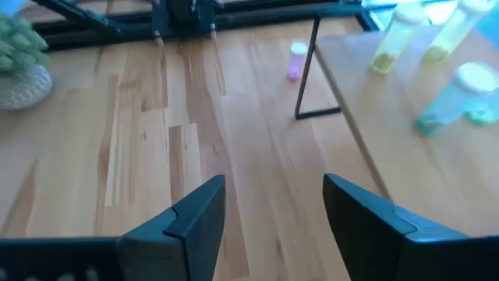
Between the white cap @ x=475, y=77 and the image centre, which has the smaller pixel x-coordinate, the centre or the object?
The centre.
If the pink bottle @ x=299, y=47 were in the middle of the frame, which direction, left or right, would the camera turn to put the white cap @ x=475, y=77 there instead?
Right.
